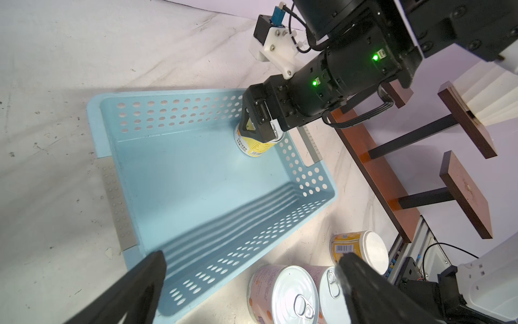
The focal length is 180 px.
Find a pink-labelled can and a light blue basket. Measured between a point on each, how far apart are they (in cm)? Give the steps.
Pink-labelled can: pixel (283, 295), depth: about 22.4 cm
Light blue basket: pixel (216, 204), depth: about 28.4 cm
Difference in the image plane: about 13.1 cm
Depth difference = 28.4 - 22.4 = 6.0 cm
Total distance = sqrt(difference in the image plane^2 + depth difference^2) = sqrt(13.1^2 + 6.0^2) = 14.4 cm
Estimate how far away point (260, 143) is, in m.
0.31
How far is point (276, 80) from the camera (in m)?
0.23
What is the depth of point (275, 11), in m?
0.23
